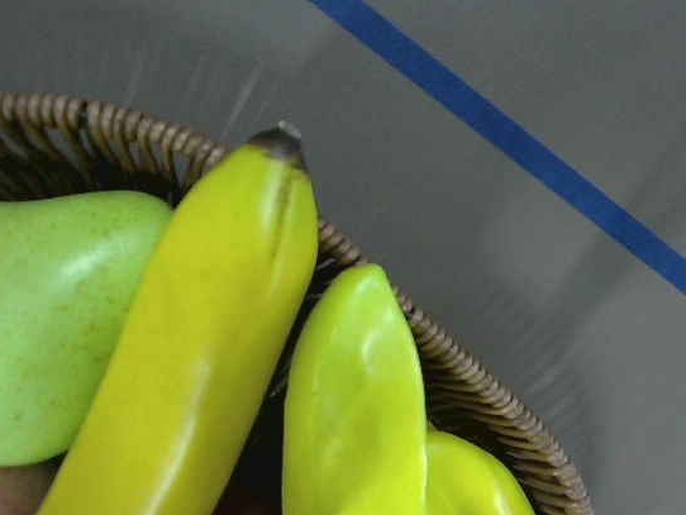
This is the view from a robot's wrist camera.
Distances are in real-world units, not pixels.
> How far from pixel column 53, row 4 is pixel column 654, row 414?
263 mm
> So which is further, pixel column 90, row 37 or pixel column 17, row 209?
pixel column 90, row 37
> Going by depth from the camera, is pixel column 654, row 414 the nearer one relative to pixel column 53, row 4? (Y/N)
N
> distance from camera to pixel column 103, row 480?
140 mm
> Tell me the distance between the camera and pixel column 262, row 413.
189 mm
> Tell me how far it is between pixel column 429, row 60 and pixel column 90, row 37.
107 mm
